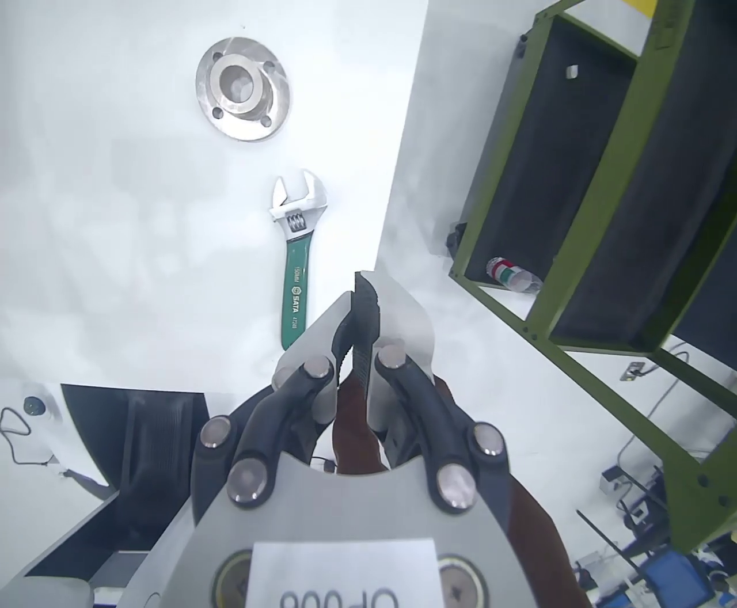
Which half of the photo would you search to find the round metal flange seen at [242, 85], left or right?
Left.

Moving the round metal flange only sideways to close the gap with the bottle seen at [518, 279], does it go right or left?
Right.

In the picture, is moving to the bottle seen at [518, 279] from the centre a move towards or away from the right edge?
Towards.

